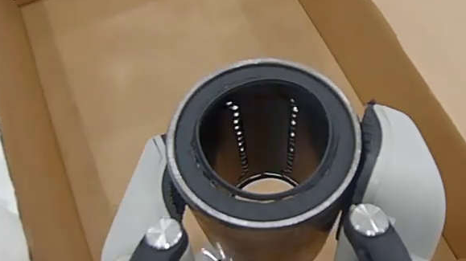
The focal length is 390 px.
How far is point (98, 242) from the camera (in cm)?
23.1
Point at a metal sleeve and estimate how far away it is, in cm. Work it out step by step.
Position in the image: (259, 233)
Edge pixels: (193, 213), (352, 110)
Span in the image = sqrt((352 - 193)^2 + (213 - 110)^2) = 189 px
Physical span: about 5.2 cm
Distance = focal length * physical span / span in the image = 390 * 5.2 / 189 = 10.7 cm
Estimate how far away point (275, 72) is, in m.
0.116
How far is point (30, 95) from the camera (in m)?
0.241
